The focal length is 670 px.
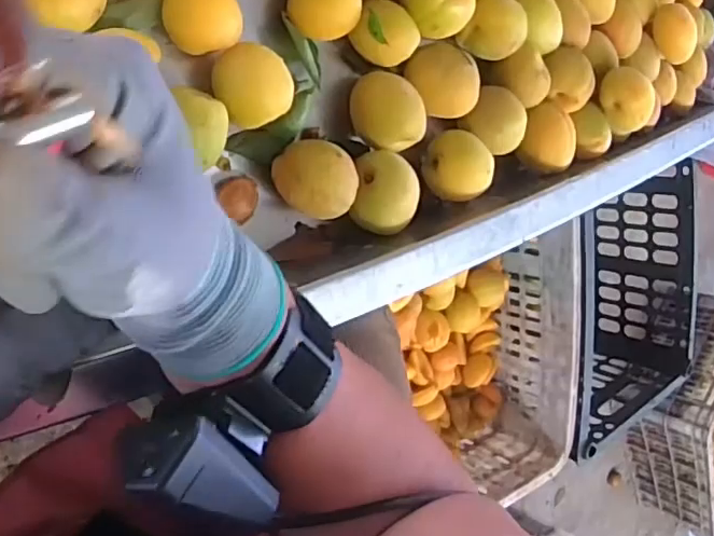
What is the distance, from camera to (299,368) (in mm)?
239

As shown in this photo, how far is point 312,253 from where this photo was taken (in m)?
0.38

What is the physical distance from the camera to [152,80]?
154mm

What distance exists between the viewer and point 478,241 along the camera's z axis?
0.40m

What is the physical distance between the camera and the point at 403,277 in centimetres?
36.9

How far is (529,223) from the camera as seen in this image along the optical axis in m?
0.42

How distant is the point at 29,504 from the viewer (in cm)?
39.2

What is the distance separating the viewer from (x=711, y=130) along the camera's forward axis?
1.912 ft
